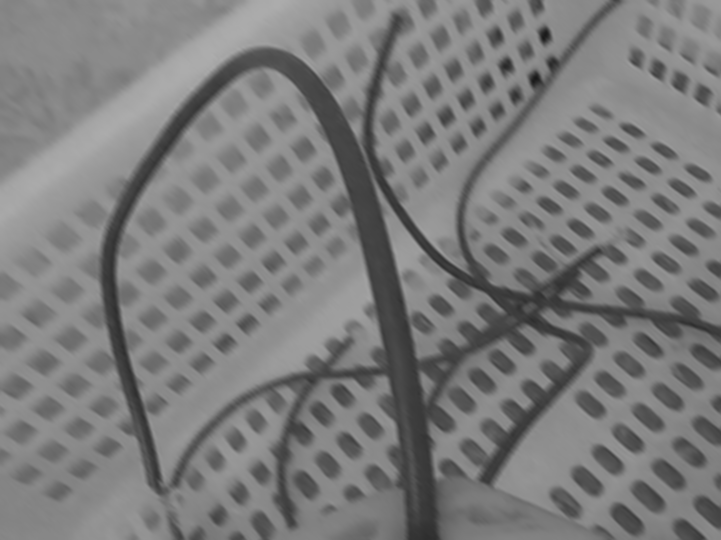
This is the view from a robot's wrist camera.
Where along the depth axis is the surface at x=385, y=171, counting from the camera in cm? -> 27.0 centimetres
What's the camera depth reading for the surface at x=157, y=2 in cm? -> 22.7 centimetres
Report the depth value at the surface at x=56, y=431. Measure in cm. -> 24.4 centimetres
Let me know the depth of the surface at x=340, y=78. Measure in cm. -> 23.9 centimetres
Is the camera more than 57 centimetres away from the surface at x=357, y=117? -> no
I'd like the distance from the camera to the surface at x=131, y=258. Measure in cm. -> 23.0 centimetres
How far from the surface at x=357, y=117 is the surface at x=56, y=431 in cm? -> 14.2 centimetres
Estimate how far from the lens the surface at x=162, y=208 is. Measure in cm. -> 22.7 centimetres
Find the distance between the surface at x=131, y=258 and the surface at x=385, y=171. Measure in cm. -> 9.5 centimetres
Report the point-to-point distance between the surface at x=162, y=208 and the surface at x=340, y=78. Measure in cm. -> 7.0 centimetres
